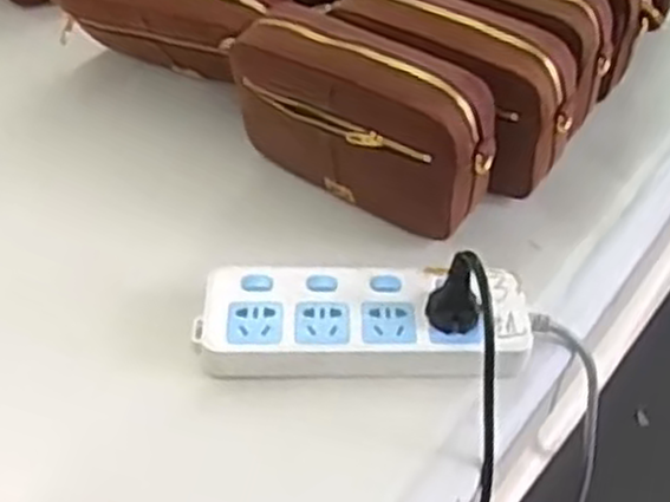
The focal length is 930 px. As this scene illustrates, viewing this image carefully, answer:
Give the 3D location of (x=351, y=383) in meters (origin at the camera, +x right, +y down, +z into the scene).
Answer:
(0.010, 0.081, 0.571)

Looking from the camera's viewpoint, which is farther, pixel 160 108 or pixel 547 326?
pixel 160 108

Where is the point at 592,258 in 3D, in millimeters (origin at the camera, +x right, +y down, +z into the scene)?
(184, 5, 654)

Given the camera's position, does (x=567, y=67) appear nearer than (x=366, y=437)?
No

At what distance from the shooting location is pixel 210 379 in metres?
0.58

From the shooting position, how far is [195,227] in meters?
0.71

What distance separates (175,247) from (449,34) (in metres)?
0.25

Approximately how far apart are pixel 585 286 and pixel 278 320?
0.22 meters

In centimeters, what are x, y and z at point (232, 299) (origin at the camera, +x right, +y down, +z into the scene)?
(-6.4, 3.0, 58.2)

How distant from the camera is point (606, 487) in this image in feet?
4.18

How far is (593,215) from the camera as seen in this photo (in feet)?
2.23

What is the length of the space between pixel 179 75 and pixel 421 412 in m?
0.40

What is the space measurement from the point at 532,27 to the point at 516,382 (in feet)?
0.80

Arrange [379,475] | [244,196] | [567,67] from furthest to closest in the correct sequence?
[244,196] → [567,67] → [379,475]

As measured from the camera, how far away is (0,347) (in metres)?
0.60

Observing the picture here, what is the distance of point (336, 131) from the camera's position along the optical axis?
0.62 m

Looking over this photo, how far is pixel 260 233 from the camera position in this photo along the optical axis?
710 millimetres

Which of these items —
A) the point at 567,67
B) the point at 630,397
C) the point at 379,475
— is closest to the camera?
the point at 379,475

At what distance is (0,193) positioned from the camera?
0.70 m

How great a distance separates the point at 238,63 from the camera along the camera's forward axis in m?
0.66

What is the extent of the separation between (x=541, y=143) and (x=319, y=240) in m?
0.18

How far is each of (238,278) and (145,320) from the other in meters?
0.07

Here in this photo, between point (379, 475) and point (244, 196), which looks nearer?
point (379, 475)
